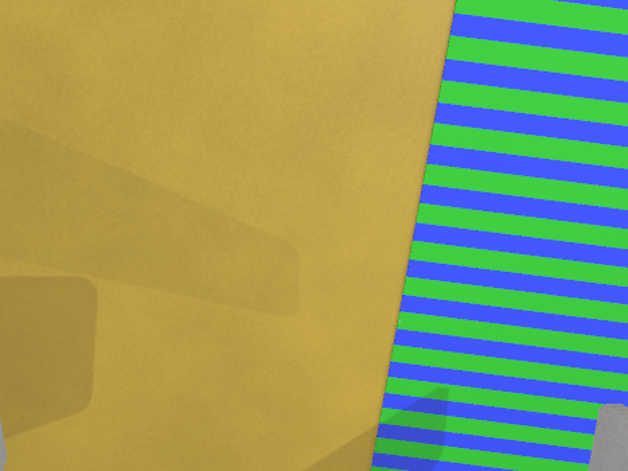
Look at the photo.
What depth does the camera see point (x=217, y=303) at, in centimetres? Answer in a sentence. Relative to the camera, point (x=217, y=303) sits at a depth of 12.1 centimetres.
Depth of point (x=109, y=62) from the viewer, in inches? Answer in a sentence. The z-distance from the camera to point (x=109, y=62) is 4.2 inches.
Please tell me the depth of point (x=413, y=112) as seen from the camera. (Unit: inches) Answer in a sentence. Seen from the camera, point (x=413, y=112) lies at a depth of 4.2 inches.
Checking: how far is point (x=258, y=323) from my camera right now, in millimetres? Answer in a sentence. The distance between the lens and point (x=258, y=323) is 122 millimetres.
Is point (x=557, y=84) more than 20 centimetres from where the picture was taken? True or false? False.
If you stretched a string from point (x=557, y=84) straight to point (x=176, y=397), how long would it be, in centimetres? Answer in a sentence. As the crow flies, point (x=557, y=84) to point (x=176, y=397) is 11.6 centimetres.
